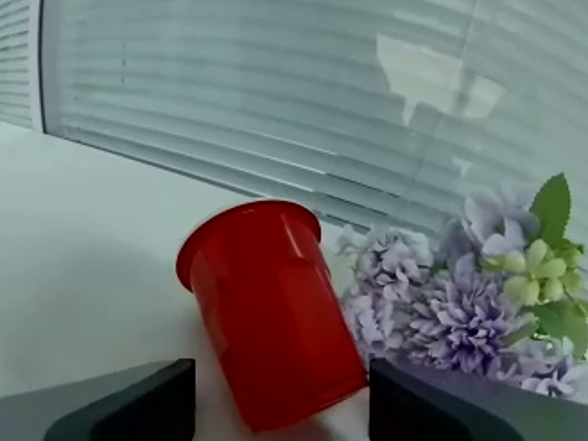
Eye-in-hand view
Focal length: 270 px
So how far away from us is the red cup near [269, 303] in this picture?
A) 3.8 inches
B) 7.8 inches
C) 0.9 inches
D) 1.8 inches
A
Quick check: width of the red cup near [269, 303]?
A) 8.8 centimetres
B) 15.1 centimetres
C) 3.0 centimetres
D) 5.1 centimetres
D
